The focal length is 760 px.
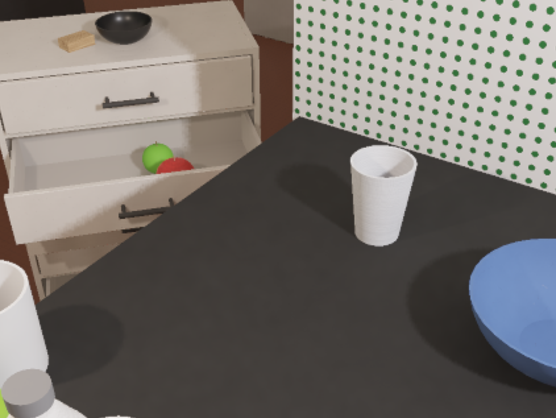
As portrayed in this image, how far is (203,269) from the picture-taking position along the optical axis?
84.6 centimetres

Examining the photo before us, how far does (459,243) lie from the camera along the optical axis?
34.85 inches

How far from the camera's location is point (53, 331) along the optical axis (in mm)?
762

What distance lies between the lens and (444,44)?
0.963 meters

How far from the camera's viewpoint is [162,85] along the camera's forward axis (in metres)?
1.458

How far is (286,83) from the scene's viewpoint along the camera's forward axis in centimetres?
273.1

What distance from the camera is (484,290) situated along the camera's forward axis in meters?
0.757

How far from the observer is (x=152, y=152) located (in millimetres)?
1498
